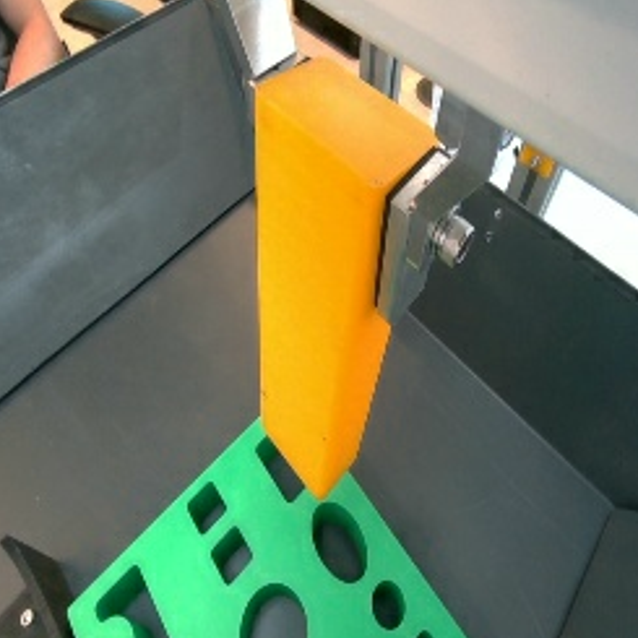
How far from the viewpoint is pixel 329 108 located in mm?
119

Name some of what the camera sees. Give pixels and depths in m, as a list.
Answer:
- bar (316, 303): 0.142 m

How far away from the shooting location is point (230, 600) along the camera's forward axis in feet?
1.046

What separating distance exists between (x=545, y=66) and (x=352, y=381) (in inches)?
4.30

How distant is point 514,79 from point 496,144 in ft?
0.089

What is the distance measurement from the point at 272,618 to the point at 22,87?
50.6 cm

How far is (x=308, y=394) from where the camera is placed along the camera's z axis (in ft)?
0.571

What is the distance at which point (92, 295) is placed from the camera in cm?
49.5

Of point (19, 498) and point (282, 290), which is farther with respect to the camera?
point (19, 498)

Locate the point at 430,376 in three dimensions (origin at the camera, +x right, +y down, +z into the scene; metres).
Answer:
(0.127, 0.049, 0.462)

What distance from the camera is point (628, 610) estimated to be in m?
0.326

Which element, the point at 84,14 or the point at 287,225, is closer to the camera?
the point at 287,225

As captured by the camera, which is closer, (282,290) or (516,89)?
(516,89)

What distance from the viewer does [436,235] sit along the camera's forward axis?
0.104 metres

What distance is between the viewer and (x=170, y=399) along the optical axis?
0.452m

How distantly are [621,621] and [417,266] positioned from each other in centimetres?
35.8

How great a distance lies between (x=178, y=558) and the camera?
1.092ft

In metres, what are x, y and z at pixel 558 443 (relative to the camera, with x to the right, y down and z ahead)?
(0.247, 0.097, 0.417)
